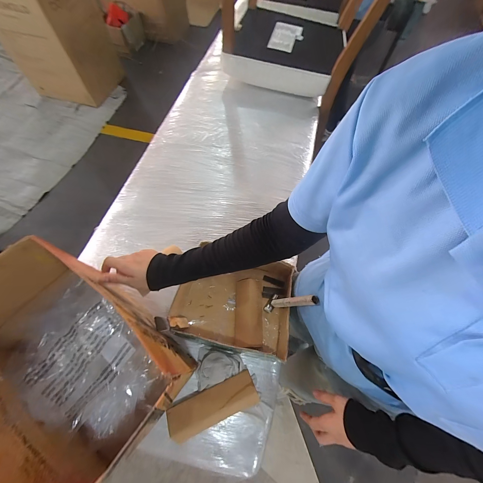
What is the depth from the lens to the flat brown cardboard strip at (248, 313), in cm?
54.9
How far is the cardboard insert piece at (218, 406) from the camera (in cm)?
46.2
